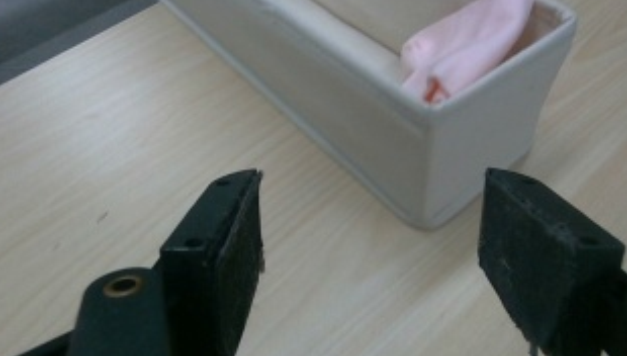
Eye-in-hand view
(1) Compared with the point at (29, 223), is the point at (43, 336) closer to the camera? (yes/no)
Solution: yes
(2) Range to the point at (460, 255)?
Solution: about 0.25 m
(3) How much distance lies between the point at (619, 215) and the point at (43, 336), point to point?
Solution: about 0.34 m
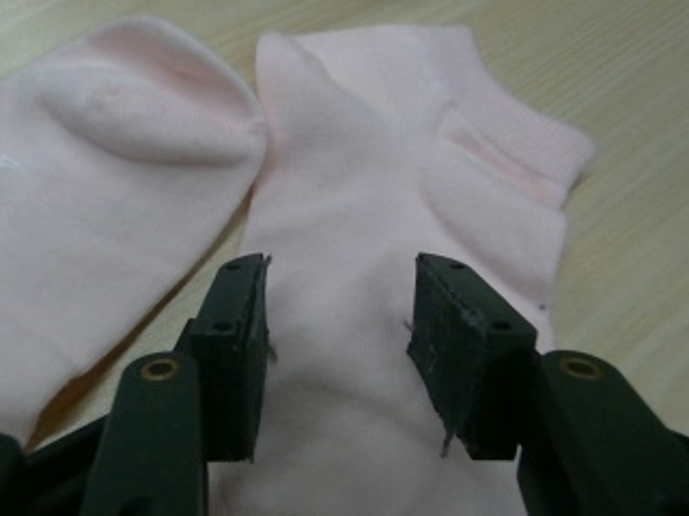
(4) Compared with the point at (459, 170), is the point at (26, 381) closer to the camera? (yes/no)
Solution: yes
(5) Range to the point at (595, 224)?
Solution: about 0.13 m
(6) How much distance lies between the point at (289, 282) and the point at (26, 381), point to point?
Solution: about 0.06 m
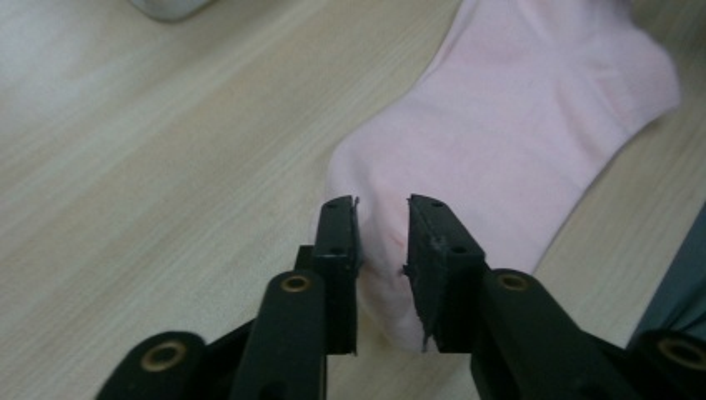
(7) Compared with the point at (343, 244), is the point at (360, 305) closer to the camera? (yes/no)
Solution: no
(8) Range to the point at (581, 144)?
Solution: about 0.15 m
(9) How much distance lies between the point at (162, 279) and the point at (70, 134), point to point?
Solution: about 0.08 m
